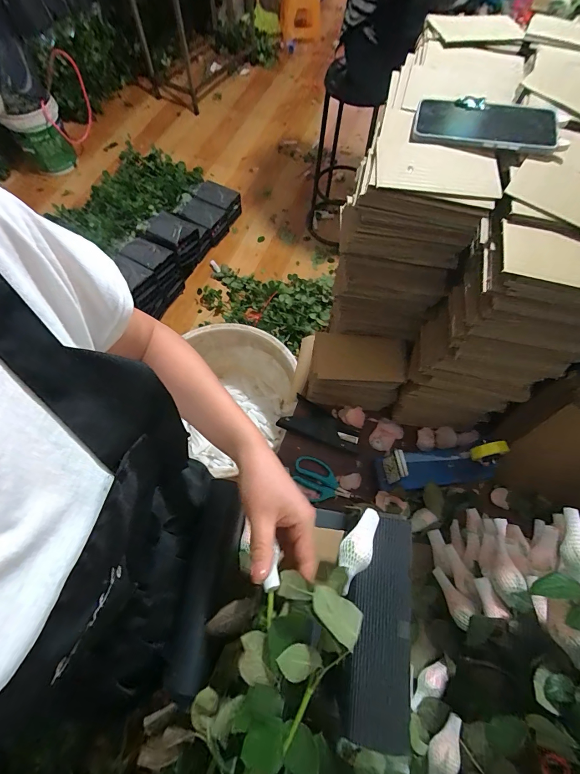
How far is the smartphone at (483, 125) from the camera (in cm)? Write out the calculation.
Edge pixels: (413, 118), (557, 131)
Real size parallel to the image plane ≈ 18.2 cm
Apparent size = √((557 - 413)² + (131 - 118)²) = 145 px
Focal length ≈ 340 px
Depth = focal length × real size / apparent size = 340 × 18.2 / 145 = 42.7 cm
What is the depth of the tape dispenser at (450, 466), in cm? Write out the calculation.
Edge pixels: (375, 462), (508, 451)
Real size parallel to the image plane ≈ 21.9 cm
Apparent size = √((508 - 375)² + (462 - 451)²) = 133 px
Depth = focal length × real size / apparent size = 340 × 21.9 / 133 = 56.0 cm
